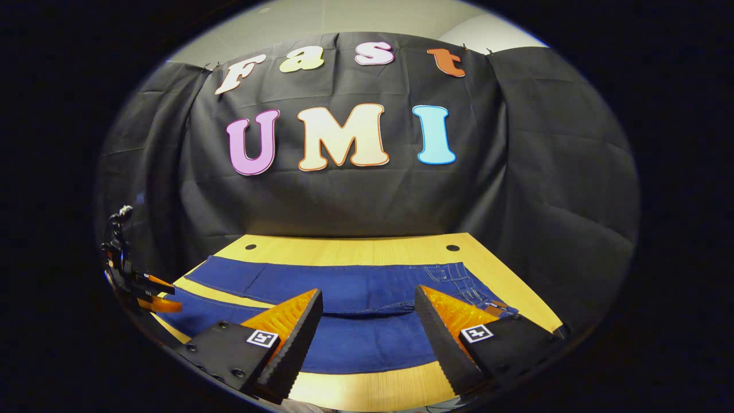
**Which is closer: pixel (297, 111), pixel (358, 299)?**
Pixel (358, 299) sits closer.

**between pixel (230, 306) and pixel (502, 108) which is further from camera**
Pixel (502, 108), it's more distant.

